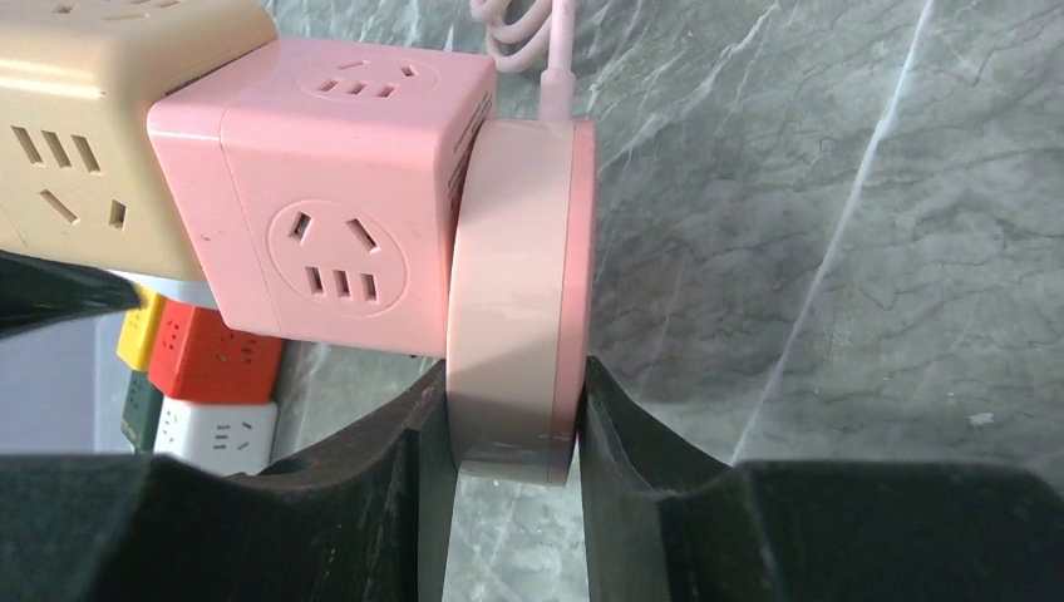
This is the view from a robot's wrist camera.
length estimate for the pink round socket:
84mm
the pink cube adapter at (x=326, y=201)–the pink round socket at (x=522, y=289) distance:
43mm
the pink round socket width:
29mm
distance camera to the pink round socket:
111mm
